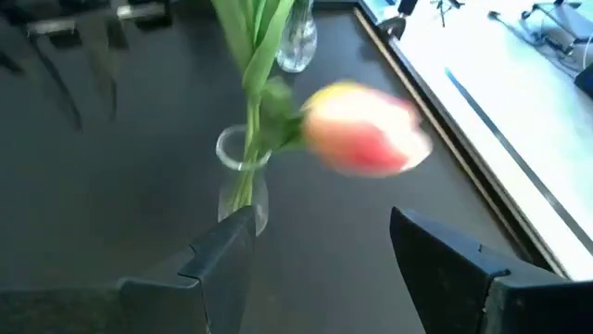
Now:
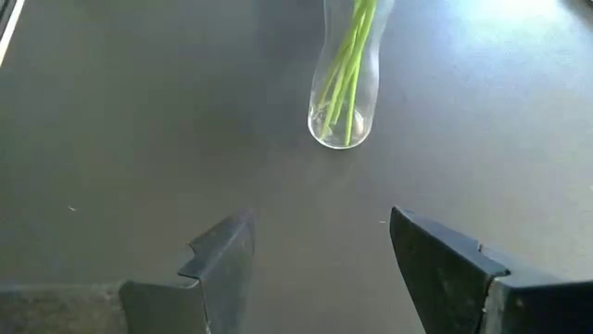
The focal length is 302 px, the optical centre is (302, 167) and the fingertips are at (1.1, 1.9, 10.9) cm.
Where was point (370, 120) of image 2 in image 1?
[266, 215]
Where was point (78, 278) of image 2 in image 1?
out of view
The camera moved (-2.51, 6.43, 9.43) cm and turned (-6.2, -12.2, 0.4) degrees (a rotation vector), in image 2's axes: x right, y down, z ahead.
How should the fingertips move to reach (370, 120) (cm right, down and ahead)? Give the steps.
In image 1: (266, 215)
Lens distortion: small
Without the rotation = (266, 215) rotated by (6.2, 12.2, -0.4) degrees = (331, 182)
Shift in y = 182 − 120 = 62 px
Pixels from centre = 182 − 167 = 15 px
Depth = (focal length × move down − pixels from centre × move ahead) ÷ shift = (302 × 6.43 − 15 × 9.43) ÷ 62 = (1941.86 − 141.45) ÷ 62 = 1800.41 ÷ 62 = 29.0 cm
Right of the camera = (x − centre x) × depth ÷ focal length = (370 − 302) × 29.0 ÷ 302 = 6.5 cm
Down from the camera = (y − centre y) × depth ÷ focal length = (120 − 167) × 29.0 ÷ 302 = -4.5 cm
From the fingertips = (right, down, depth) − fingertips = (6.5, -4.5, 29.0) − (1.1, 1.9, 10.9) = (5.4, -6.4, 18.1) cm
Between the fingers? no
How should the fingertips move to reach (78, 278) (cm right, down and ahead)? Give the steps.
In image 1: out of view, so can't triangulate
Depth ≈ 22.7 cm
Right of the camera ≈ -17.1 cm
Down from the camera ≈ 8.4 cm
From the fingertips = (right, down, depth) − fingertips = (-17.1, 8.4, 22.7) − (1.1, 1.9, 10.9) = (-18.2, 6.5, 11.8) cm
Between the fingers? no
